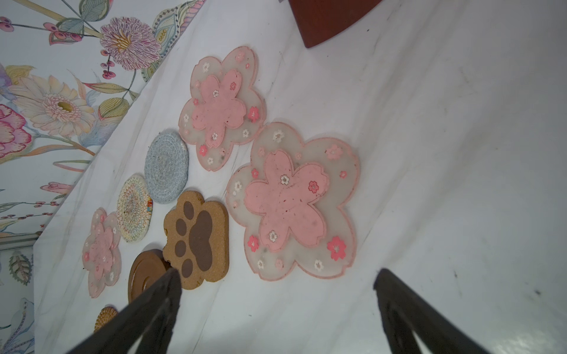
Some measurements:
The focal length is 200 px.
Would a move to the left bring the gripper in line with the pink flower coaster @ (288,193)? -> No.
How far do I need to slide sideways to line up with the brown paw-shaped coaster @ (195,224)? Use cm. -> Left: 10.1 cm.
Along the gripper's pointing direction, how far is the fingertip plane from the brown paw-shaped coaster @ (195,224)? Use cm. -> 14.0 cm.
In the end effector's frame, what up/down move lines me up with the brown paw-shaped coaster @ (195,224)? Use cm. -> Down: 9.0 cm.
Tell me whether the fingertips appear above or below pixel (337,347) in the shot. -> Above.
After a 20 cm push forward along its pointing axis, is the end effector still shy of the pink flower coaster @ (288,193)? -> No.
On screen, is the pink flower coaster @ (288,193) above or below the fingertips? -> Above.
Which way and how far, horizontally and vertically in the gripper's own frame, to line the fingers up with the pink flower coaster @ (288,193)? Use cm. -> Right: 1.5 cm, down: 2.7 cm.
